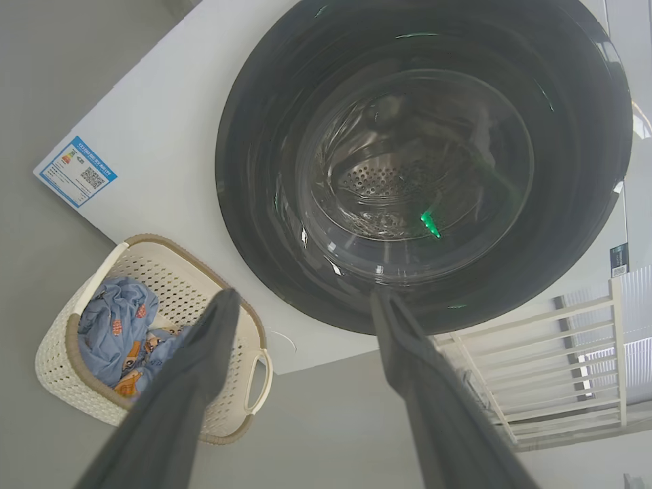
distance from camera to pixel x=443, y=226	50.9 centimetres
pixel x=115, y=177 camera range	43.8 centimetres
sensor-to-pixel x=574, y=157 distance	38.2 centimetres
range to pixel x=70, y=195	46.1 centimetres
